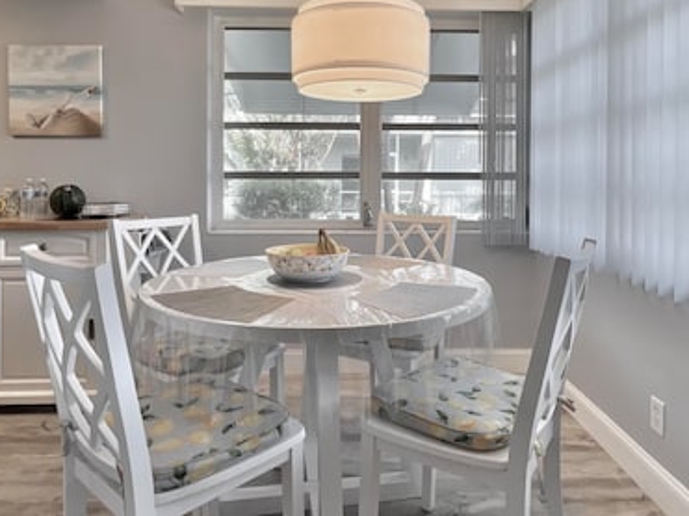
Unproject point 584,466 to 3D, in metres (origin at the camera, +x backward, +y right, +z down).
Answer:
(-2.28, 0.94, 0.80)

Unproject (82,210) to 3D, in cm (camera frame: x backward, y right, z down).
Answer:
(-294, -136, -26)

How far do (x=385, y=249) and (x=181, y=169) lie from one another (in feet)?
4.16

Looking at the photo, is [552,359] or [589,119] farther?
[589,119]

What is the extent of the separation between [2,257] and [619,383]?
2.83 meters

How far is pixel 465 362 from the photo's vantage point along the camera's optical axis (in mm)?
1779

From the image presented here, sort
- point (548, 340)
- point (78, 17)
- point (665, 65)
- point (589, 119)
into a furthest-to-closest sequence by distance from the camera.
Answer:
point (78, 17) > point (589, 119) > point (665, 65) > point (548, 340)

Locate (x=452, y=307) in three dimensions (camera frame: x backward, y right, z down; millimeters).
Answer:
(-1498, 287, 123)

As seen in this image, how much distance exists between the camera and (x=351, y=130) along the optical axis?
130 inches

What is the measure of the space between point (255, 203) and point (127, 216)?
71cm

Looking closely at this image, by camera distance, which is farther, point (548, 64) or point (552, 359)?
point (548, 64)

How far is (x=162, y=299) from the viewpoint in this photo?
62.5 inches

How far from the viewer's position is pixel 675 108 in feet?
5.45

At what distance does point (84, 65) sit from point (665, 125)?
9.60 ft

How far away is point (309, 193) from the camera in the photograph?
334 cm

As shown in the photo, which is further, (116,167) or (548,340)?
(116,167)

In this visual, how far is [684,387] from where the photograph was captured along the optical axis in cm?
183

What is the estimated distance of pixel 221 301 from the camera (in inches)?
61.2

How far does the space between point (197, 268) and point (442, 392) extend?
1011mm

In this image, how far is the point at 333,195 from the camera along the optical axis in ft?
11.0

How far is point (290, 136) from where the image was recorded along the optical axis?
3295 mm

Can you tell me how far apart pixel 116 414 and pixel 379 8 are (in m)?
1.32

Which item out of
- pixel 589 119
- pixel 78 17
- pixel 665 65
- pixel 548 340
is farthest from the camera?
pixel 78 17
